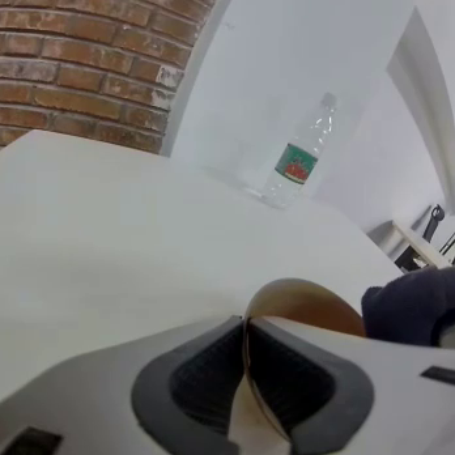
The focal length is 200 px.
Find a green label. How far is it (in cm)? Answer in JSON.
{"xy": [296, 162], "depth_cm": 31.7}
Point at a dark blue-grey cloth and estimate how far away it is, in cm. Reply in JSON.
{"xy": [400, 311], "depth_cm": 7.2}
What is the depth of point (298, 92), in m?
0.346
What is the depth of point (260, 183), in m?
0.445
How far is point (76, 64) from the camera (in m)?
0.300
